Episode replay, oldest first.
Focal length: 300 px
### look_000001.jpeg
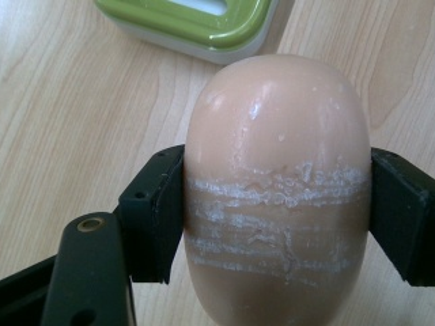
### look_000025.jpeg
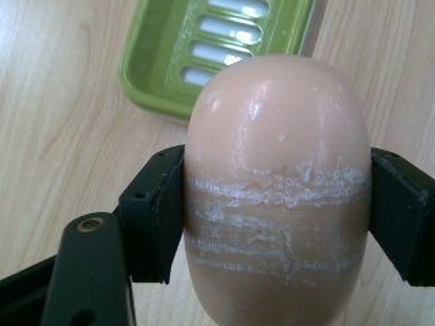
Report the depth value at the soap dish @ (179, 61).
The camera is 19.3 cm from the soap dish @ (179, 61).

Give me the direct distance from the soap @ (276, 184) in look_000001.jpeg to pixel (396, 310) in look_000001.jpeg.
Just about 14.1 cm.

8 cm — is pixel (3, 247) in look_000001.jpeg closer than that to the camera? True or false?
False

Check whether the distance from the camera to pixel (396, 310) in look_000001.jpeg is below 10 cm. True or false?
False

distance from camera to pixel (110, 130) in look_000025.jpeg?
Somewhere near 20.6 cm.

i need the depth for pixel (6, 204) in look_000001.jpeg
Somewhere near 19.7 cm.

